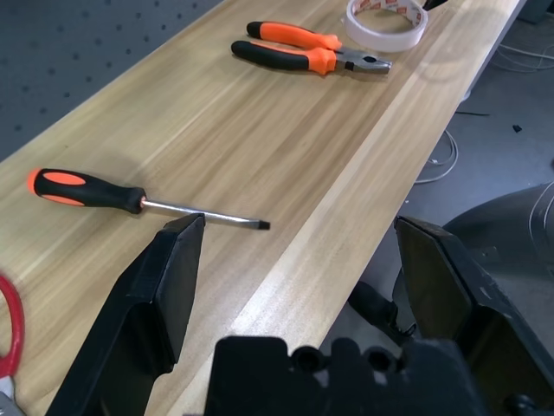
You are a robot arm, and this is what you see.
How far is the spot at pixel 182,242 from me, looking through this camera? It's 104 millimeters away.
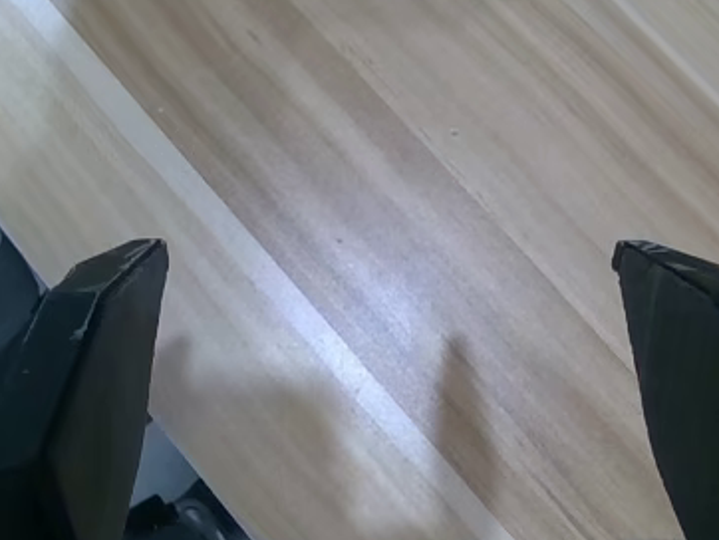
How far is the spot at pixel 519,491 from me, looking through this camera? It's 219 millimeters away.
